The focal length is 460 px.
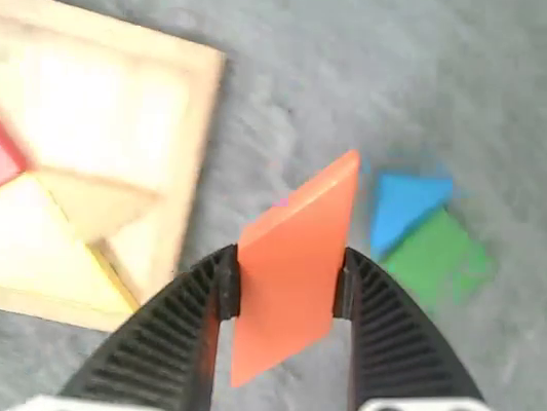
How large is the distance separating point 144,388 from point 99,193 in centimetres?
12.1

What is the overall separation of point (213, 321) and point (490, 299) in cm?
15.7

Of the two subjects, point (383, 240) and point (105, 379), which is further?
point (383, 240)

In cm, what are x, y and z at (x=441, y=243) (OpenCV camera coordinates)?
(7.3, 1.6, 19.8)

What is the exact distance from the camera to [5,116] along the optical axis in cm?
18.2

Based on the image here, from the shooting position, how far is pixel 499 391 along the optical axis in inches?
8.90

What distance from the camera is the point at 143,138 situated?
18.8 cm

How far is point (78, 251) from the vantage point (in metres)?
0.19

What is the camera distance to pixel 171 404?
0.263 ft

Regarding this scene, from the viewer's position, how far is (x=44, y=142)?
186mm

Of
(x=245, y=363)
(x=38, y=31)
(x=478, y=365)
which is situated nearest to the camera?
(x=245, y=363)

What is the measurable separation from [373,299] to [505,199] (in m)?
0.13

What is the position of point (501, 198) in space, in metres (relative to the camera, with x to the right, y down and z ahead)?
(0.102, -0.003, 0.202)

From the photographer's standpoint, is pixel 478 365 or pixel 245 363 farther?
pixel 478 365

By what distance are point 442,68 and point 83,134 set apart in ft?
0.48

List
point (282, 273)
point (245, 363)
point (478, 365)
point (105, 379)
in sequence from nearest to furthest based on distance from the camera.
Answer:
point (105, 379) → point (282, 273) → point (245, 363) → point (478, 365)

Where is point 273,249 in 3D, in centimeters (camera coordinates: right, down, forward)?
(0.0, 1.1, 12.2)

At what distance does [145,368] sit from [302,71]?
0.442 ft

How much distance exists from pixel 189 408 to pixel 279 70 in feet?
0.46

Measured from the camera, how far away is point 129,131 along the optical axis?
0.614ft

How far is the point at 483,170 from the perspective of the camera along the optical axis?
199 mm

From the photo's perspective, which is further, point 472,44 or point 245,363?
point 472,44

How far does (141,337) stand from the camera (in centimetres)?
9.4
